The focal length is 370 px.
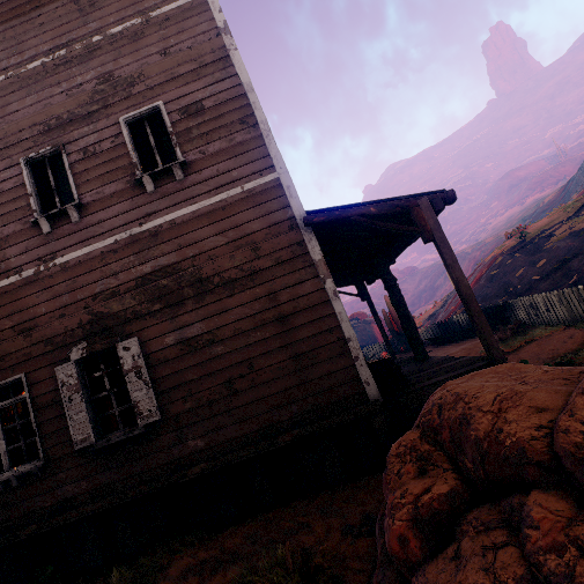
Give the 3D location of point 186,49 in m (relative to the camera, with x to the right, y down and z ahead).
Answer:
(-1.98, -4.52, 6.85)

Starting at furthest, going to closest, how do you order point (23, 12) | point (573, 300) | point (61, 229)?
point (573, 300)
point (23, 12)
point (61, 229)

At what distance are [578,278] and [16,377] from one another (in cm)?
1910

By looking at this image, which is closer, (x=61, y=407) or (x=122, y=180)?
(x=61, y=407)

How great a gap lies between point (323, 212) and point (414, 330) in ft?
13.1

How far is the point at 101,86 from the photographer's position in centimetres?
675

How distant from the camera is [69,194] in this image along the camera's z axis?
6575 millimetres

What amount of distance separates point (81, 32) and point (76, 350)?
6.14 metres

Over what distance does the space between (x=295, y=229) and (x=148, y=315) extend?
2.83 meters

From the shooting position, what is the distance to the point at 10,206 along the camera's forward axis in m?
6.39

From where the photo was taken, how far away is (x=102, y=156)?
6515mm

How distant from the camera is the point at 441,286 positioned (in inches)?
2825

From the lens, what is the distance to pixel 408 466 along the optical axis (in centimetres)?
276

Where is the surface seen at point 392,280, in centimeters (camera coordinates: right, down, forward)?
(233, -26, 896)

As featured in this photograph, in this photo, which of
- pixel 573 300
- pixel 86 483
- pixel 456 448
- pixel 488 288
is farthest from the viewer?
pixel 488 288

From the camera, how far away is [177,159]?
6.50 metres

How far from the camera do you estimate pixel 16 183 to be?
6468 mm

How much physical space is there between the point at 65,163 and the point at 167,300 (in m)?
3.23

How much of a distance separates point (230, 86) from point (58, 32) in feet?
12.3

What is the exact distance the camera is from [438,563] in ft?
7.12

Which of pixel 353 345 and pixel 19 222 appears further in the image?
pixel 19 222

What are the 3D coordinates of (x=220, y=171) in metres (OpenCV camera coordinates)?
(-1.27, -2.08, 6.39)
